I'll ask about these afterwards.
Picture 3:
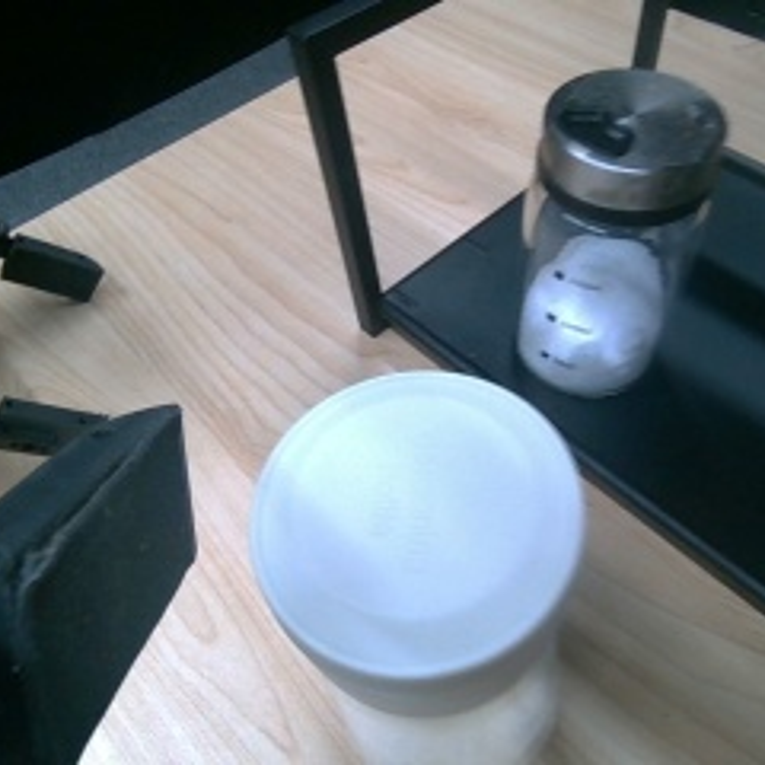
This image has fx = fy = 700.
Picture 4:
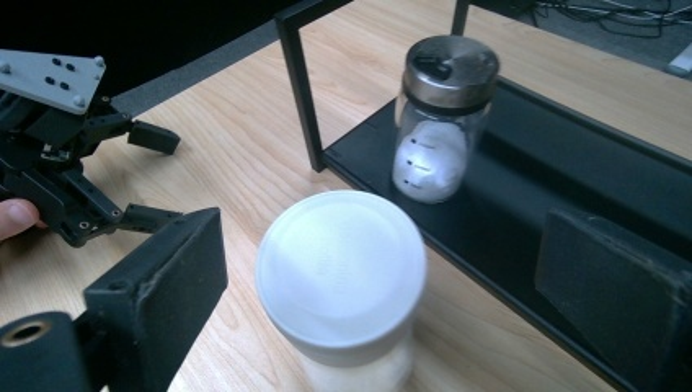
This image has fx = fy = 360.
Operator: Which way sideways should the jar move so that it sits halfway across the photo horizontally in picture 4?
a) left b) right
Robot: a
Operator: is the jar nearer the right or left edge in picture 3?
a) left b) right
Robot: b
